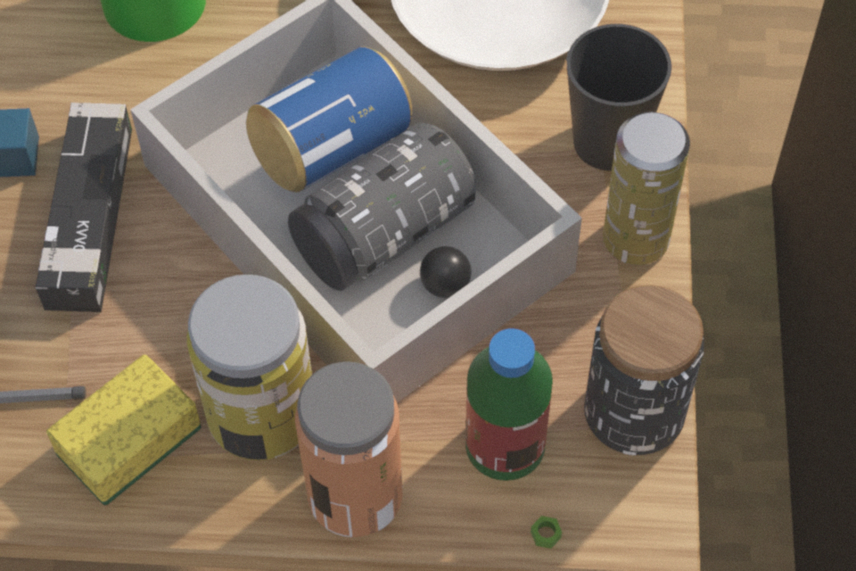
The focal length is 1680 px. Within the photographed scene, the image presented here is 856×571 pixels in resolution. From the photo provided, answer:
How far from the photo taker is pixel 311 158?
1.244 m

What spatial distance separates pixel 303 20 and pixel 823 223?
0.874 m

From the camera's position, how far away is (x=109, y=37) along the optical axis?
4.714ft

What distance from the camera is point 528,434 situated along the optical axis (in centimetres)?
115.8

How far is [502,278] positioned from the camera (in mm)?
1223

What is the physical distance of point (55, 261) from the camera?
4.183 feet

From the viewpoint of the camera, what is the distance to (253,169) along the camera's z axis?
4.458 ft

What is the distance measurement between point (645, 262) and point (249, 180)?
12.76 inches

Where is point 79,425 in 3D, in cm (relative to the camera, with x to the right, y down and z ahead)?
(-24.9, 10.0, 119.8)

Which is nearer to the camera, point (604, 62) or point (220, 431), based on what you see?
point (220, 431)

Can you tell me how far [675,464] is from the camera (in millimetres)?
1221

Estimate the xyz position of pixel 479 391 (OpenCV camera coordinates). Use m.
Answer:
(0.035, 0.071, 1.133)

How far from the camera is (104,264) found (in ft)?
4.257

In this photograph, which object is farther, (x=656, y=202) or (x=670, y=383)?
(x=656, y=202)

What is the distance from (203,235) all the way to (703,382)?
1.060m

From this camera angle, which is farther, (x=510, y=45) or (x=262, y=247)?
(x=510, y=45)

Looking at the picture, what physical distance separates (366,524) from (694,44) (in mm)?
1522
